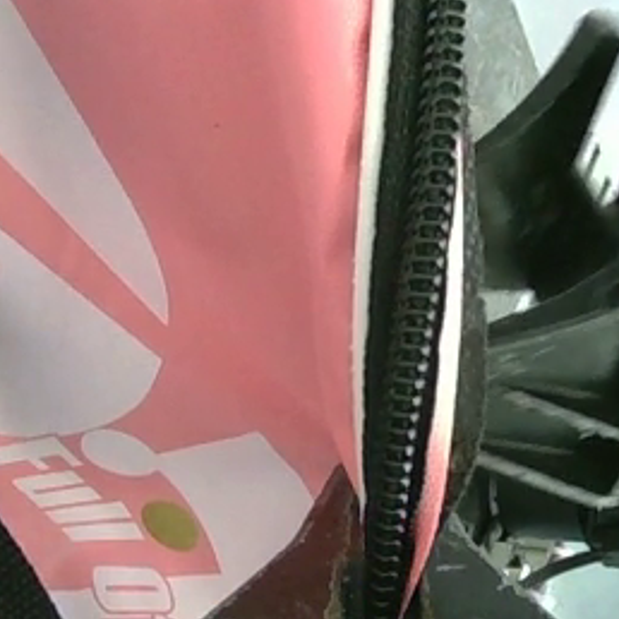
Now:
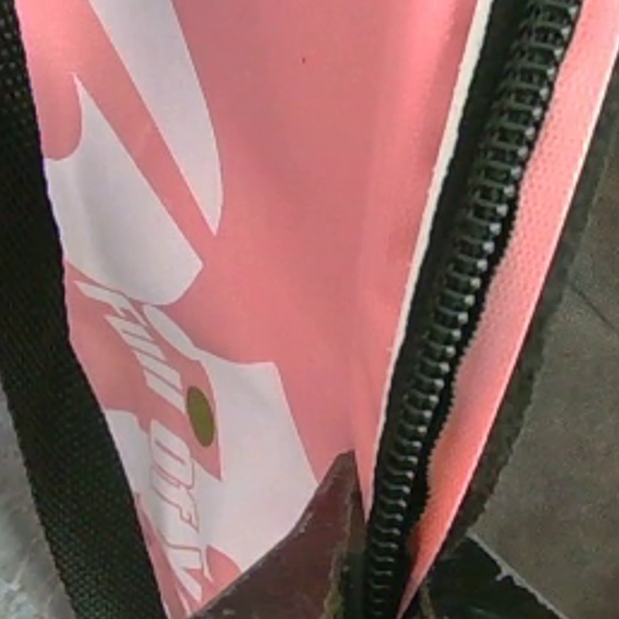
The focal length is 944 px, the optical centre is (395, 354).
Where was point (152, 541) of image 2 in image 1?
out of view
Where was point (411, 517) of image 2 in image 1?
moved
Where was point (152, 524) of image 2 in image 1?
out of view
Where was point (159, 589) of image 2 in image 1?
out of view
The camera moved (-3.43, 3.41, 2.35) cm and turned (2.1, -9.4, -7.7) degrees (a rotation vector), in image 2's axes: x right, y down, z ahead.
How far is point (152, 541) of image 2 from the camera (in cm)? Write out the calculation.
Same point in image 1: out of view, so can't triangulate
Estimated depth ~ 23.1 cm
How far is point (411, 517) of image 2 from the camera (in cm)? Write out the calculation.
Same point in image 1: it moved, so can't triangulate
Estimated depth ~ 9.7 cm
